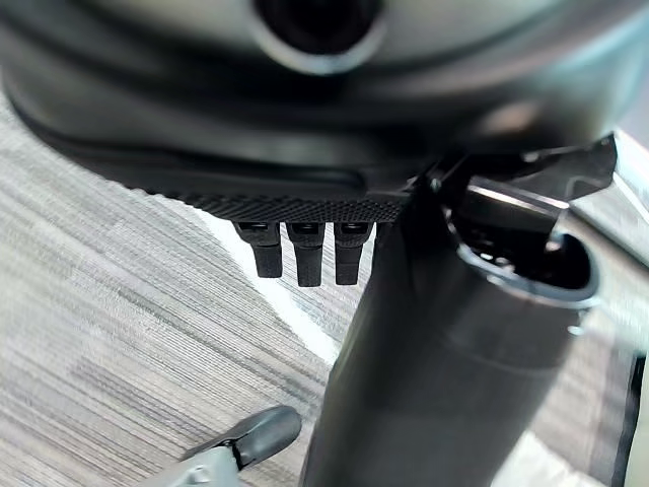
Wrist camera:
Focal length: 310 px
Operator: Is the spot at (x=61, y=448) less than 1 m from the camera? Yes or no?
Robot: yes
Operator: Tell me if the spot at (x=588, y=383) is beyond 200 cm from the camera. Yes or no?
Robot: no
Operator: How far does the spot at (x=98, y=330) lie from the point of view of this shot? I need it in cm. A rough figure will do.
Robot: 52 cm
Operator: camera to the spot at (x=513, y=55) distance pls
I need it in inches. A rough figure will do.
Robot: 2 in
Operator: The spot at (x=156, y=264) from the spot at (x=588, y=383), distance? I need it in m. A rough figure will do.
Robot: 0.94 m
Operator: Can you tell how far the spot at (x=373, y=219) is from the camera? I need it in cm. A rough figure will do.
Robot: 10 cm
